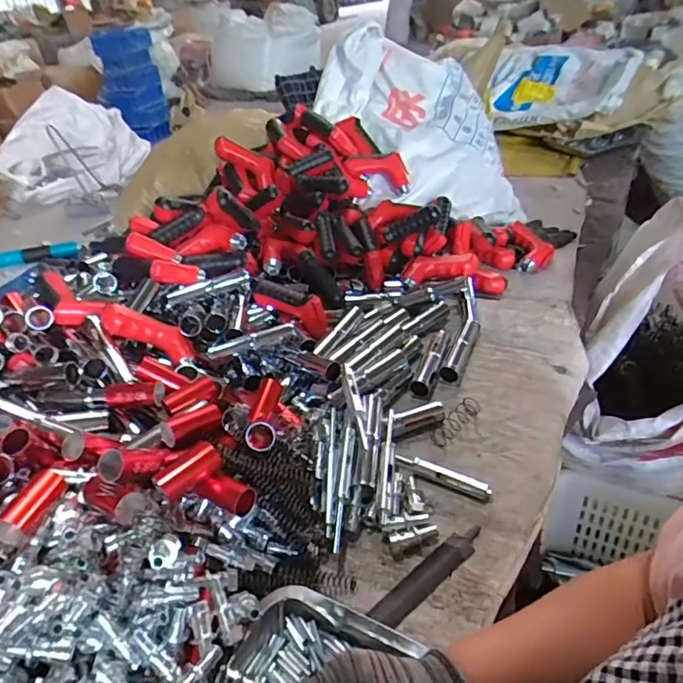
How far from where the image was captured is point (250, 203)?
1007mm

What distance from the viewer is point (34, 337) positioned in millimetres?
692

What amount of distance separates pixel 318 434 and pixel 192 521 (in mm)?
182

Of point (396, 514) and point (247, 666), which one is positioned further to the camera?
point (396, 514)

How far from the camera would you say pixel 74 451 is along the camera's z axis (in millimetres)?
545

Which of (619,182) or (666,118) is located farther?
(666,118)

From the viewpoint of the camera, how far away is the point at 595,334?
86.0cm

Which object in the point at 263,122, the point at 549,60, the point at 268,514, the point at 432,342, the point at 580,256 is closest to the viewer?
the point at 268,514

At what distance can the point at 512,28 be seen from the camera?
7.965ft

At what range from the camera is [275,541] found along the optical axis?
21.28 inches

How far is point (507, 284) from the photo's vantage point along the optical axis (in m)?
0.919

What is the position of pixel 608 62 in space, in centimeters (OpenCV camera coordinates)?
(77.3, -80.7, 151.8)

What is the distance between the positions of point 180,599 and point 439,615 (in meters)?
0.233

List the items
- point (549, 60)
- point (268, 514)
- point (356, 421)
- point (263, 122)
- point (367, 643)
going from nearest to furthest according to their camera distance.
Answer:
point (367, 643)
point (268, 514)
point (356, 421)
point (263, 122)
point (549, 60)

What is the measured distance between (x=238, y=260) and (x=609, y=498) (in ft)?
2.556

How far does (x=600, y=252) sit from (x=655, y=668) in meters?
0.917

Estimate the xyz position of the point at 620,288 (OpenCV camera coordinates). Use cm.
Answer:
(44.5, -8.5, 83.7)

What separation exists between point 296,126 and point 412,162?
27.2 centimetres

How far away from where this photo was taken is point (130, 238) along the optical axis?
0.810 metres

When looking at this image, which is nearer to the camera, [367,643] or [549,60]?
[367,643]

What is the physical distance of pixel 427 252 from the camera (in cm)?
100.5

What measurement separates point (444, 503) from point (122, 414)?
1.312 ft

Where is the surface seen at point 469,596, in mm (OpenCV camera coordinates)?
(120, 240, 494)
